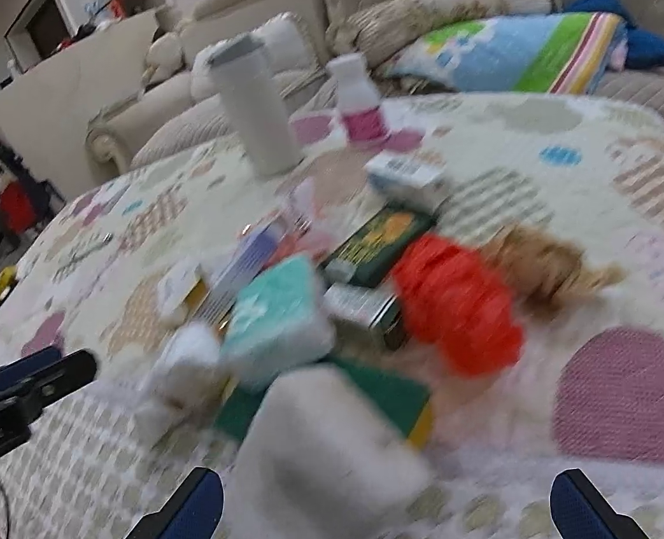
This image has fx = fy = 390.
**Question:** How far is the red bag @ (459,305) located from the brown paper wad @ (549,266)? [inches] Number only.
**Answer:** 2.7

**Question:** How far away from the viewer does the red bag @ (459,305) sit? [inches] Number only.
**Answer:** 6.3

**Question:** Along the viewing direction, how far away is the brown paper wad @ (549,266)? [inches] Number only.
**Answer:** 7.4

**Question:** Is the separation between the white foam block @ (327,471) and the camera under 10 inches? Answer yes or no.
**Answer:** yes

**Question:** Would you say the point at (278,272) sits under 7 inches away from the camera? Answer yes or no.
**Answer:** no

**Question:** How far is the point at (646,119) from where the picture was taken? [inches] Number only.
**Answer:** 14.1

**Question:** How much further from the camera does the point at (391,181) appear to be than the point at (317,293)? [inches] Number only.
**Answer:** 4.2

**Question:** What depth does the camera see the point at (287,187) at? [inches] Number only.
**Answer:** 16.4

